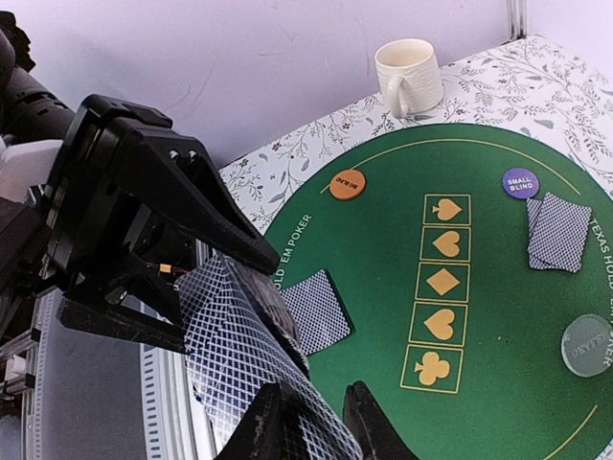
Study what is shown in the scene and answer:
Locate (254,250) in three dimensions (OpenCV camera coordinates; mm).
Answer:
(-22, 9, 131)

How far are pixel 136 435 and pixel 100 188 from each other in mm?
408

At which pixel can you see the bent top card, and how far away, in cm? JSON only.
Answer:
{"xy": [239, 345], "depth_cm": 11.4}

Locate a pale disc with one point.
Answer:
(587, 345)

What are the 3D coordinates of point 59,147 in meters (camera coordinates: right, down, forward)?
(-0.101, -0.033, 0.103)

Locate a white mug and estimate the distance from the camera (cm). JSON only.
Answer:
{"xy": [409, 75], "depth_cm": 41.0}

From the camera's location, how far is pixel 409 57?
449 mm

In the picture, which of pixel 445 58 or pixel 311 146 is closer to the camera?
pixel 311 146

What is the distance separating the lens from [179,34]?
1.411ft

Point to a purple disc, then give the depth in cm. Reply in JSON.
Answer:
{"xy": [520, 182], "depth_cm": 33.1}

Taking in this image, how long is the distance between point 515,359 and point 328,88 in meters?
0.52

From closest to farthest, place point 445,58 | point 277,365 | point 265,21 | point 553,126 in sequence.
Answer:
point 277,365, point 553,126, point 265,21, point 445,58

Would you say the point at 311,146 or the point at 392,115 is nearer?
the point at 392,115

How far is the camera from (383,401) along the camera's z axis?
275 millimetres

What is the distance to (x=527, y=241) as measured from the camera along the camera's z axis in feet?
0.97

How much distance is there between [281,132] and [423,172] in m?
0.32

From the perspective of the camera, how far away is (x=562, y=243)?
27.4 centimetres

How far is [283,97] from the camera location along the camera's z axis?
56.4 centimetres

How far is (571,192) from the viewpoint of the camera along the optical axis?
299 millimetres

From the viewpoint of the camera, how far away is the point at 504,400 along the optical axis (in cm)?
23.0

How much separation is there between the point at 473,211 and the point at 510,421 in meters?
0.23
